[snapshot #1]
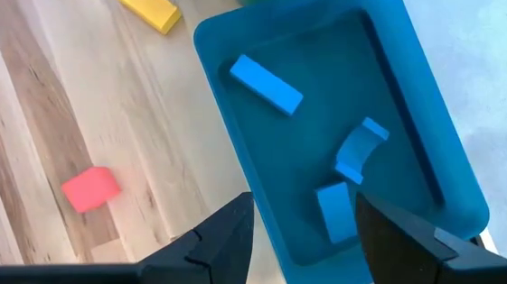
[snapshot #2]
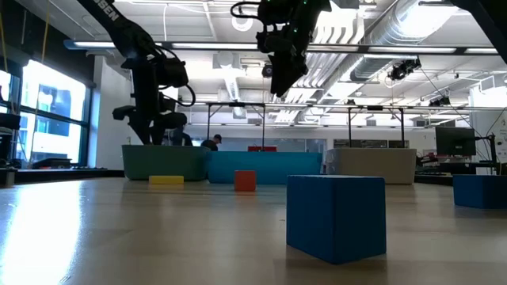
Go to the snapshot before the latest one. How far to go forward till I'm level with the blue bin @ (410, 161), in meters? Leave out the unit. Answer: 0.200
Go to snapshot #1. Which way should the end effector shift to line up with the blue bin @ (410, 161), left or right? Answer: right
